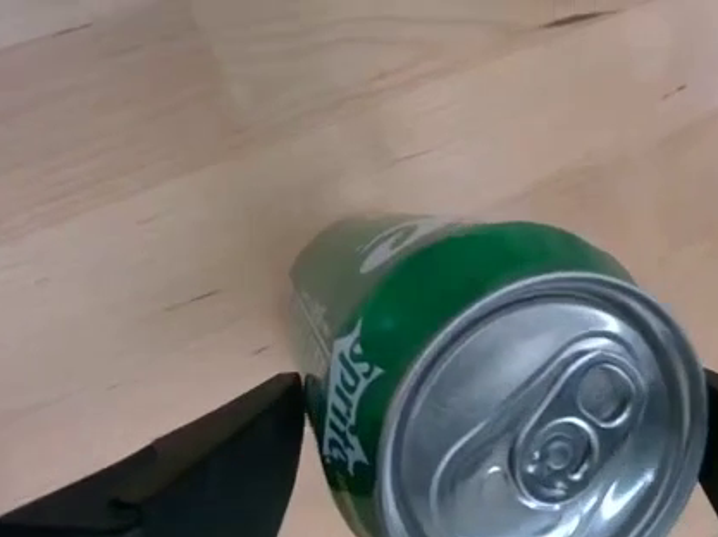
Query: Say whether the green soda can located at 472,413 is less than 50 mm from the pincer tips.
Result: Yes.
